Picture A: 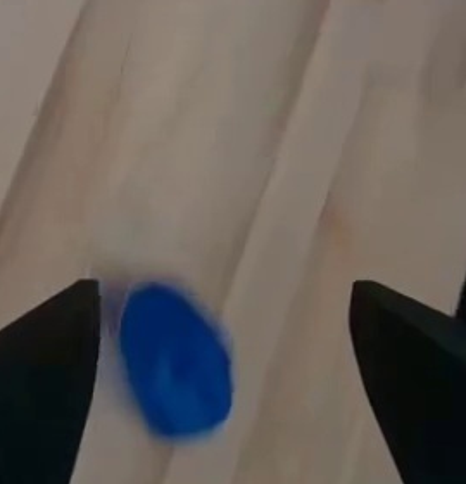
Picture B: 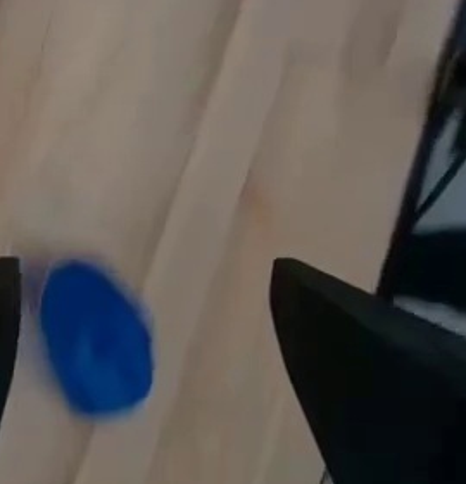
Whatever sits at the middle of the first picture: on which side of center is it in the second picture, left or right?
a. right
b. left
b.
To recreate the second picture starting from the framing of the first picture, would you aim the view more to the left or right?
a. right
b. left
a.
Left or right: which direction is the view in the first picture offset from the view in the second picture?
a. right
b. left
b.
